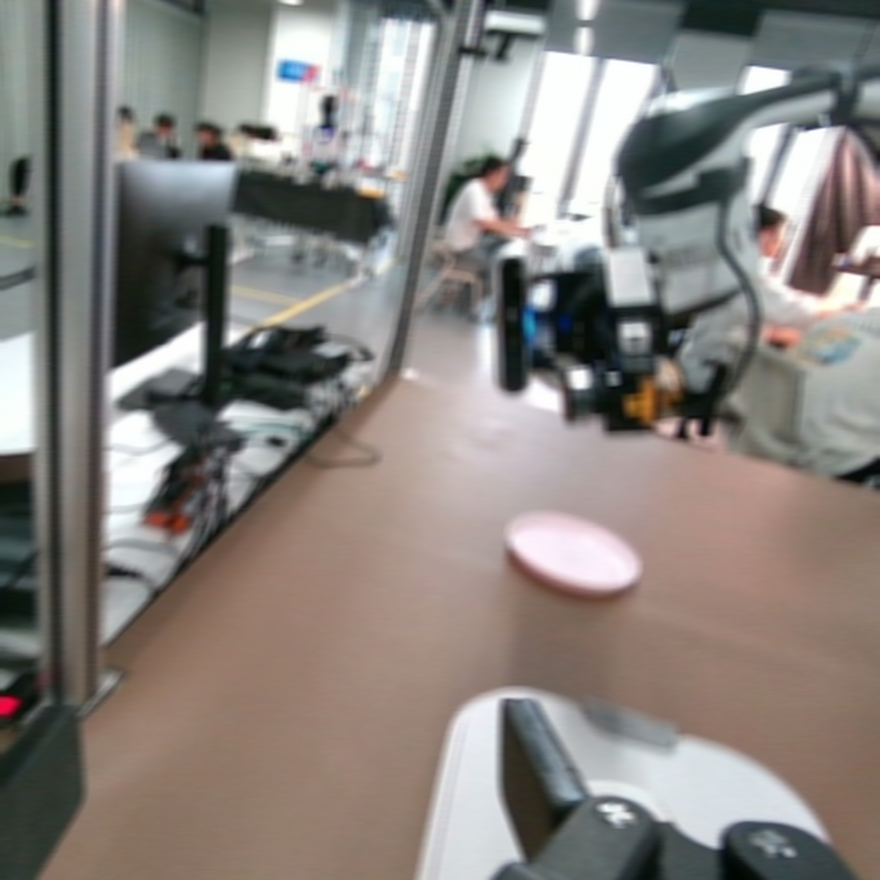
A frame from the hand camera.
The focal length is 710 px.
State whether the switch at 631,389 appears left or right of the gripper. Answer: Hmm, right.
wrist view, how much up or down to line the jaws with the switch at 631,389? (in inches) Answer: It's 2.9 inches up.
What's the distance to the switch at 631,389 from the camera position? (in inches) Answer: 19.6 inches.
